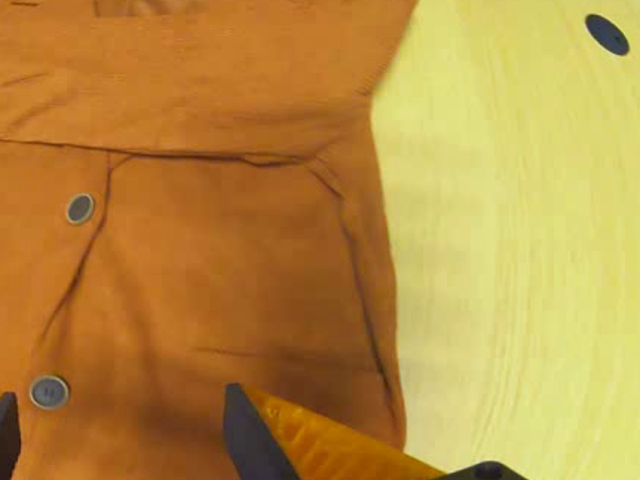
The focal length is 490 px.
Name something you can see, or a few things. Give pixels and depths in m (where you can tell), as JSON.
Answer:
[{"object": "wooden table", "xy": [547, 238]}, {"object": "orange buttoned jacket", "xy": [115, 238], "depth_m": 0.260}]

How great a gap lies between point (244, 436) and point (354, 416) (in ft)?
0.427

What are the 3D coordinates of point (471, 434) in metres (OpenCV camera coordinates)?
(0.106, 0.132, 0.264)

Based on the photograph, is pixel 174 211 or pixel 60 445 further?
pixel 174 211

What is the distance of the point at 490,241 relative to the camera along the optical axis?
0.998 feet

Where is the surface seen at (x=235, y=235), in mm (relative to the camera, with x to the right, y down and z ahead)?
(-49, -3, 273)

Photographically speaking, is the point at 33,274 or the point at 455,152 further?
the point at 455,152

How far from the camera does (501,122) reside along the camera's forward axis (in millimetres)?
337

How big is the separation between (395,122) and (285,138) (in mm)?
91

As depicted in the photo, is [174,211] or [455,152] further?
[455,152]

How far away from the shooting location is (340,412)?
24.8cm

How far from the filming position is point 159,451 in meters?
0.229

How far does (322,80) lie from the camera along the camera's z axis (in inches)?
11.64

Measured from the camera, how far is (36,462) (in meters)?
0.204

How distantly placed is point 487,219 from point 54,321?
27.9cm

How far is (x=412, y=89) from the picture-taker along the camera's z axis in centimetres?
33.8

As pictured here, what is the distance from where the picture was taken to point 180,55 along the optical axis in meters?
0.304

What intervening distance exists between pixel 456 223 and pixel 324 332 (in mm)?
118
